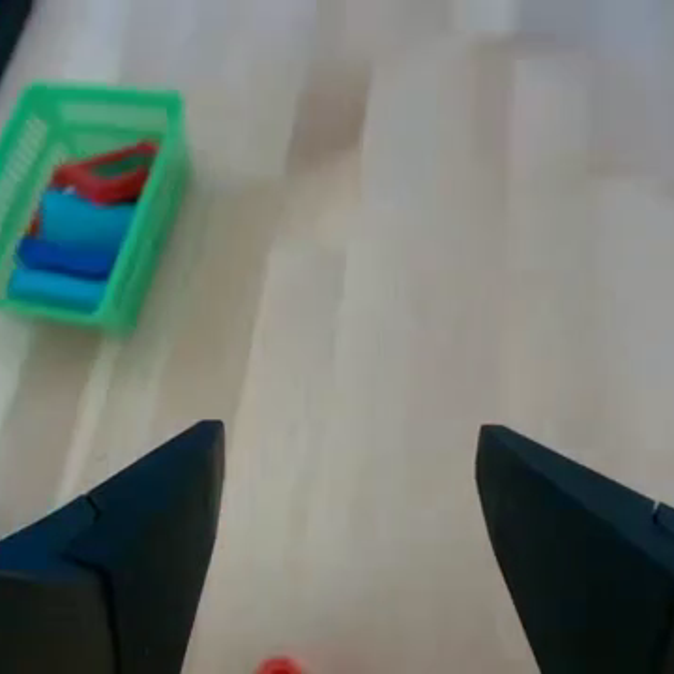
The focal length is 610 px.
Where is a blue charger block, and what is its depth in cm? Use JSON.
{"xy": [85, 225], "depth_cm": 35.7}
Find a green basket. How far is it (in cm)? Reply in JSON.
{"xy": [72, 122], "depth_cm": 39.7}
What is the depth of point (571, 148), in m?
0.366
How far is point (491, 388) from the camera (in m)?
0.318
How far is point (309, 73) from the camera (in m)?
0.423
